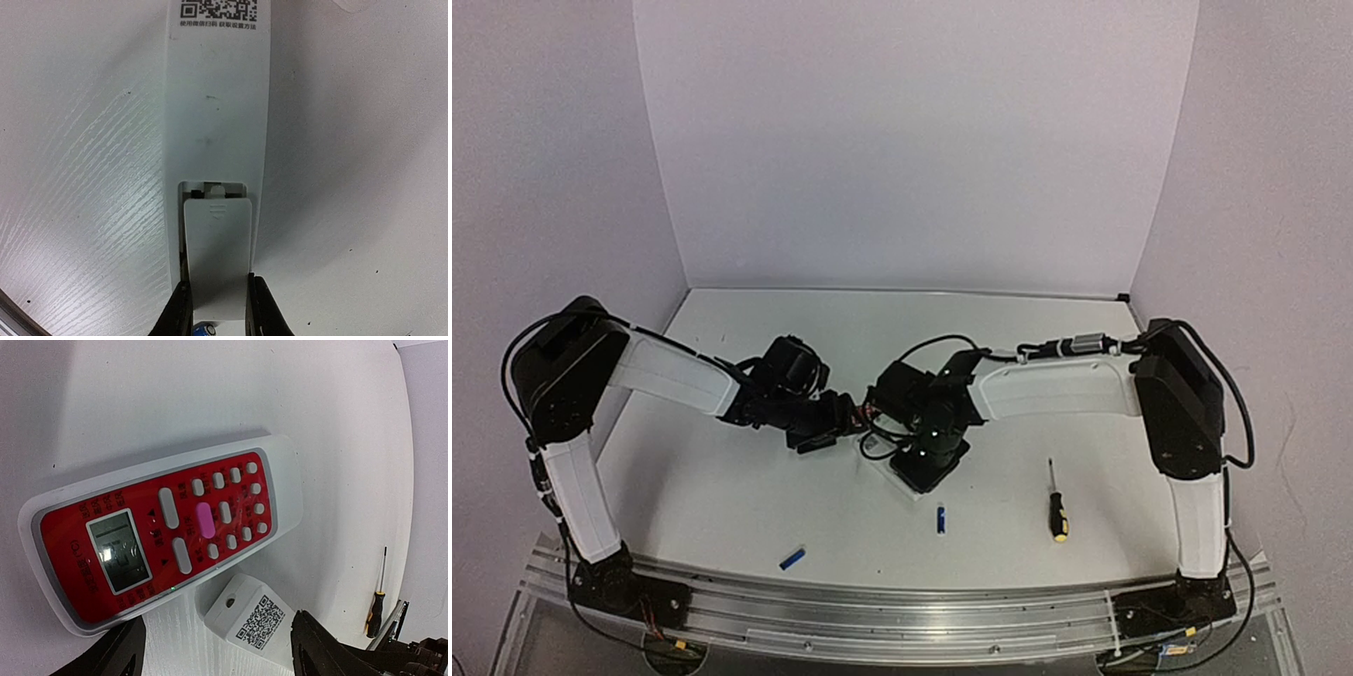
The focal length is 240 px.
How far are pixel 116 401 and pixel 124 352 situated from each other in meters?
0.024

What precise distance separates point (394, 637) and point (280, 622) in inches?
28.98

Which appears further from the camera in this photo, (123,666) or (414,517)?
(414,517)

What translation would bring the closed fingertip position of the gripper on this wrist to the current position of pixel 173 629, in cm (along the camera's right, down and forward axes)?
(-2.2, 0.9, 1.3)

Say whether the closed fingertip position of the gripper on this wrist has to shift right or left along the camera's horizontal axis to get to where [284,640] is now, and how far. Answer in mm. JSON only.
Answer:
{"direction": "right", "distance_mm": 42}

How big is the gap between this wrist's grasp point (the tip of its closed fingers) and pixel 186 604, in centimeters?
2.3

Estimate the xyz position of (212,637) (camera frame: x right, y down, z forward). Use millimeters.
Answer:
(-3, 75, 120)

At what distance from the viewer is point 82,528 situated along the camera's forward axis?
67mm

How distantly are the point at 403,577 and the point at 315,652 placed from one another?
2.219 feet

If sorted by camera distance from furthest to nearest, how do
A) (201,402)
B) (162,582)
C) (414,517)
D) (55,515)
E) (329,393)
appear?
(414,517) > (329,393) > (201,402) > (162,582) > (55,515)

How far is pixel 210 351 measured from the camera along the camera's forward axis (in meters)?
0.107

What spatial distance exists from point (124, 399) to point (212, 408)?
4.4cm

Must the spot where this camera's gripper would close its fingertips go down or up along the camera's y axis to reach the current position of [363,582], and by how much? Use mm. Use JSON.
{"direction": "down", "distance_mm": 52}

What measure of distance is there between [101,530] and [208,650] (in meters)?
0.096

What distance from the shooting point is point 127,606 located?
0.076m

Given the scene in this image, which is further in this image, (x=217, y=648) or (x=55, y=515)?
(x=217, y=648)

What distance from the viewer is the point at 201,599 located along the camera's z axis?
0.115m

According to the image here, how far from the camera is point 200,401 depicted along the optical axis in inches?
4.22

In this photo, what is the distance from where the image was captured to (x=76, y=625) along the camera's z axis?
2.56 inches

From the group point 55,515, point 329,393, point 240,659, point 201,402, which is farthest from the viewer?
point 329,393

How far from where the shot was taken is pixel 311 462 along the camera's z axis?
0.534 feet

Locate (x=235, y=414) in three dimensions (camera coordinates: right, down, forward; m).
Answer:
(0.009, -0.047, 0.119)

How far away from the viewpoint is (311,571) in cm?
17.3

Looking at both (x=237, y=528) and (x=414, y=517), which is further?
(x=414, y=517)

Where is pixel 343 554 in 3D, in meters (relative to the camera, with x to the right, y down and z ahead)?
(0.125, 0.051, 0.209)

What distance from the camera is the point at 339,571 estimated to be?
20.7 centimetres

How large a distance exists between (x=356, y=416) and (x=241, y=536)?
208 millimetres
